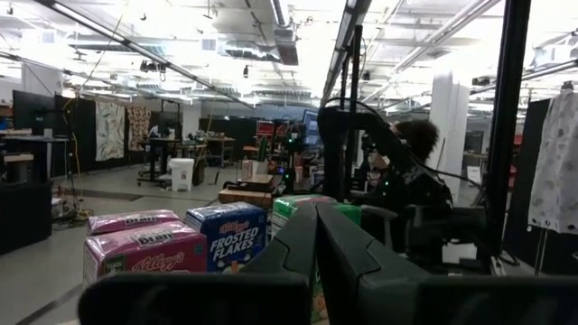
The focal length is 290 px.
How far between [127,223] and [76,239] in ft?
11.997

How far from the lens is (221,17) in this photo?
442.4 cm

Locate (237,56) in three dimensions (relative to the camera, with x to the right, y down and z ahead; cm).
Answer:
(-93.9, -192.8, 518.8)

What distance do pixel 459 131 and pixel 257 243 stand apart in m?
4.740

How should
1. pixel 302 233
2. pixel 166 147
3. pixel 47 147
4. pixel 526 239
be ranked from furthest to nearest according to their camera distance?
1. pixel 166 147
2. pixel 47 147
3. pixel 526 239
4. pixel 302 233

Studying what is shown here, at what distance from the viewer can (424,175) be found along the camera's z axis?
1.923ft

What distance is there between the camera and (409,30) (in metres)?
4.113

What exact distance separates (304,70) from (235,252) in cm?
557.3

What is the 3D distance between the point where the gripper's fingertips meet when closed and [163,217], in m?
0.184

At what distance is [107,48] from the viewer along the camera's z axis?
16.587 ft

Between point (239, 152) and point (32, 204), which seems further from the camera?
point (239, 152)

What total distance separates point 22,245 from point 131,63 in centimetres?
371.3

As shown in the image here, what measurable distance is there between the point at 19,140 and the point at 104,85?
2607 millimetres

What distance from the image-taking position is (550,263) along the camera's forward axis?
240.6 centimetres

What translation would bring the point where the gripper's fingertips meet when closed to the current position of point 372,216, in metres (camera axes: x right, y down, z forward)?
(0.536, 0.324, 1.842)

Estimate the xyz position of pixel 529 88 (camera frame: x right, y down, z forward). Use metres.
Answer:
(3.498, -1.111, 4.232)

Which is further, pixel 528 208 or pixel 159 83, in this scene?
pixel 159 83

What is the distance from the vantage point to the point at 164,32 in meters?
5.003

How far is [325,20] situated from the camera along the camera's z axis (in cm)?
405.1

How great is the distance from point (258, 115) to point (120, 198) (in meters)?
2.781

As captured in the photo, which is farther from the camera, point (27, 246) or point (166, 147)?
point (166, 147)

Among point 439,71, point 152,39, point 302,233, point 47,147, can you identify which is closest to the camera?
point 302,233

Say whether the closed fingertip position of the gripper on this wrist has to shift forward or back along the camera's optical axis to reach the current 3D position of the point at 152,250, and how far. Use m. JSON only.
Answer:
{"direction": "forward", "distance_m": 0.087}

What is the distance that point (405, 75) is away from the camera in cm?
514.4

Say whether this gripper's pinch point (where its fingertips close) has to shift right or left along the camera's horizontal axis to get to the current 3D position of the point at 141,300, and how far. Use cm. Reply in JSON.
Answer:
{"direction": "left", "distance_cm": 2.8}

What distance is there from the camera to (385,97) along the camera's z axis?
17.382 feet

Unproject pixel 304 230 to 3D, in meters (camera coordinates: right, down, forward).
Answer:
(0.004, 0.018, 0.079)
